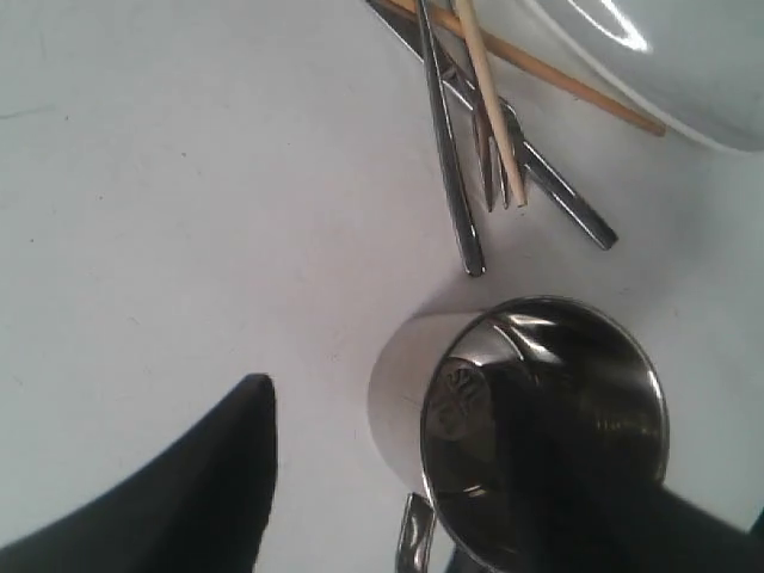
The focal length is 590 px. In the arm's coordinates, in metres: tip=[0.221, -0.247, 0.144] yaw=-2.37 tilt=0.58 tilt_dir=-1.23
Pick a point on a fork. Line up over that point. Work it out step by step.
Fork: at (486, 171)
Where the gripper would land: (305, 386)
Error right in the image ≈ 0.077 m
Error up in the image ≈ 0.094 m
Image right, in the arm's axes = (cos(yaw), sin(yaw)) = (cos(-2.37), sin(-2.37)) = (-0.717, -0.697)
Image up, in the arm's axes = (-sin(yaw), cos(yaw)) = (0.697, -0.717)
Move = error right * image right + error up * image up = 0.077 * (-0.717, -0.697) + 0.094 * (0.697, -0.717) = (0.010, -0.121) m
New position = tip + move = (0.221, -0.247) + (0.010, -0.121) = (0.231, -0.368) m
Length of the move = sqrt(0.010^2 + (-0.121)^2) = 0.121 m
Lined up to begin with (within 0.02 m)? 0.121 >= 0.02, so no
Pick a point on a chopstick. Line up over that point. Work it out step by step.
Chopstick: at (484, 84)
Where the gripper would land: (305, 386)
Error right in the image ≈ 0.070 m
Error up in the image ≈ 0.128 m
Image right, in the arm's axes = (cos(yaw), sin(yaw)) = (cos(-2.37), sin(-2.37)) = (-0.717, -0.697)
Image up, in the arm's axes = (-sin(yaw), cos(yaw)) = (0.697, -0.717)
Move = error right * image right + error up * image up = 0.070 * (-0.717, -0.697) + 0.128 * (0.697, -0.717) = (0.039, -0.141) m
New position = tip + move = (0.221, -0.247) + (0.039, -0.141) = (0.260, -0.388) m
Length of the move = sqrt(0.039^2 + (-0.141)^2) = 0.146 m
Lined up to begin with (within 0.02 m)? 0.146 >= 0.02, so no
